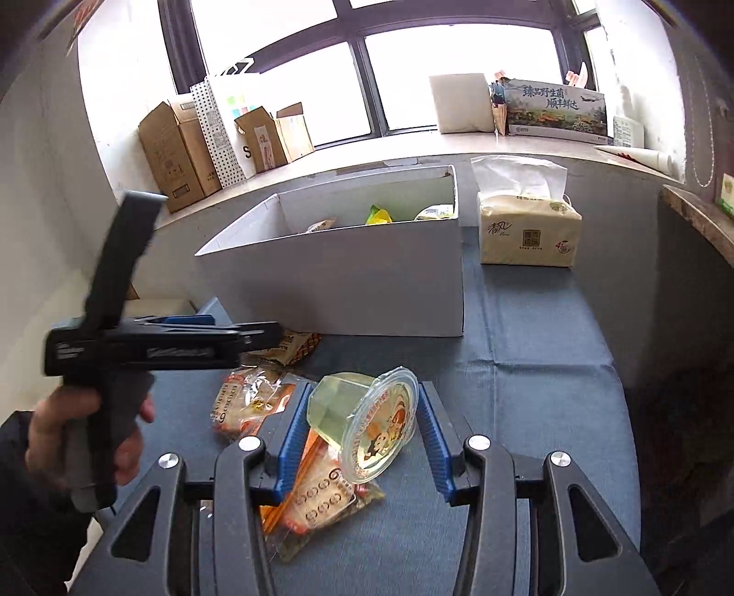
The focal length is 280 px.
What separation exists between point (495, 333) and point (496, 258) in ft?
0.418

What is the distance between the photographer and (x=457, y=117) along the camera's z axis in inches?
23.05

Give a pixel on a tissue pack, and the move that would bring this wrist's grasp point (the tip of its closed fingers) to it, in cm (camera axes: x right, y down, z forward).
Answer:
(527, 229), offset (19.9, -14.3, 15.7)

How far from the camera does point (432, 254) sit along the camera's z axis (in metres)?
0.211

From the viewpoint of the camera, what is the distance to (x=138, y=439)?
0.446 feet

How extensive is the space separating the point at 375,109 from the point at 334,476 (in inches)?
40.17

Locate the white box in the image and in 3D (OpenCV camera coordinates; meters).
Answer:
[348, 284], at (-0.012, -0.030, 0.253)

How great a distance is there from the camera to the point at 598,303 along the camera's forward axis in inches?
16.91

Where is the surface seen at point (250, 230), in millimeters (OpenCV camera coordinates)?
(-162, -127, 377)

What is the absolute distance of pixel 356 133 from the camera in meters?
0.875

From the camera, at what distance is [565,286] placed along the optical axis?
10.72 inches

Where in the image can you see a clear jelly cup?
[367, 422]

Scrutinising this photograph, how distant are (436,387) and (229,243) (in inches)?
12.15

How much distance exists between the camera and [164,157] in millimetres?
661

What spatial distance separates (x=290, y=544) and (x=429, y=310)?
224mm

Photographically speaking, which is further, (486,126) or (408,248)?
(486,126)

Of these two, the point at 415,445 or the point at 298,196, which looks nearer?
the point at 415,445

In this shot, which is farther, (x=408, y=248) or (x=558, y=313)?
(x=558, y=313)

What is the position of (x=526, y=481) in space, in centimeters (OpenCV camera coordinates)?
(4.6, 4.6, 5.9)

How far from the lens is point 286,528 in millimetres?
142
